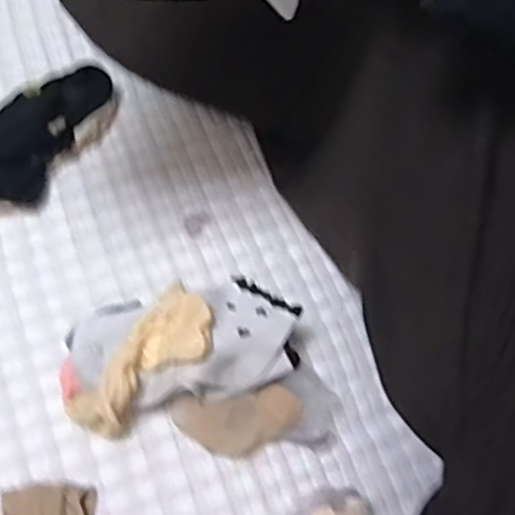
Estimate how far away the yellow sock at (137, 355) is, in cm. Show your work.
Endpoints: (79, 426), (207, 302)
Real span: about 13.7 cm
Apparent span = sqrt((207 - 79)^2 + (426 - 302)^2) = 178 px
Focal length: about 610 px
Depth = focal length * real span / apparent span = 610 * 13.7 / 178 = 46.9 cm
